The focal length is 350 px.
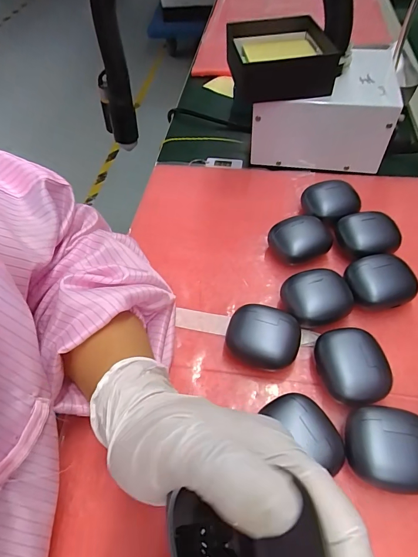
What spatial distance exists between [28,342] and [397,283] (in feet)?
0.91

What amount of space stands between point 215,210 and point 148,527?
29.4cm

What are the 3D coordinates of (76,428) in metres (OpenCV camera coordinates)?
(-0.097, 0.109, 0.254)

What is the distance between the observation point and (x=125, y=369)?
19.8cm

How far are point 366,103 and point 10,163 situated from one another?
33.3 centimetres

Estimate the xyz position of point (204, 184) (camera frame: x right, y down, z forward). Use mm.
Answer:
(-6, -112, 420)

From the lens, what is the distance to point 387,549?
212 mm

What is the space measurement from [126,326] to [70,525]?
0.13 meters

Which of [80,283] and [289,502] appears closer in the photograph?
[289,502]

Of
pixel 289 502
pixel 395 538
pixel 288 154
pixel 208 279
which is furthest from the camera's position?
pixel 288 154

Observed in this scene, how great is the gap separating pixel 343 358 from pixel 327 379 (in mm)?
19

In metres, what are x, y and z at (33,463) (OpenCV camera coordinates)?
(-0.097, 0.102, 0.193)

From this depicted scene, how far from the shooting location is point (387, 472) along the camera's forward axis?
218 mm

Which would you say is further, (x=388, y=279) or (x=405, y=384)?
(x=388, y=279)

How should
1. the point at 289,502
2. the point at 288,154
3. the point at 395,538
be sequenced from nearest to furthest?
the point at 289,502, the point at 395,538, the point at 288,154

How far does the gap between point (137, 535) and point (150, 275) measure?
173 mm

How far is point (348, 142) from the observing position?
1.279 ft

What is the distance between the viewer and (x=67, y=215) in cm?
27.0

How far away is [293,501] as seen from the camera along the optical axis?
0.10 meters

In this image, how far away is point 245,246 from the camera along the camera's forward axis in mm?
366

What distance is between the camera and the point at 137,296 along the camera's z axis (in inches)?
9.51

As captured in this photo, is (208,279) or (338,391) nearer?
(338,391)

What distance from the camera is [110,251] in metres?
0.26
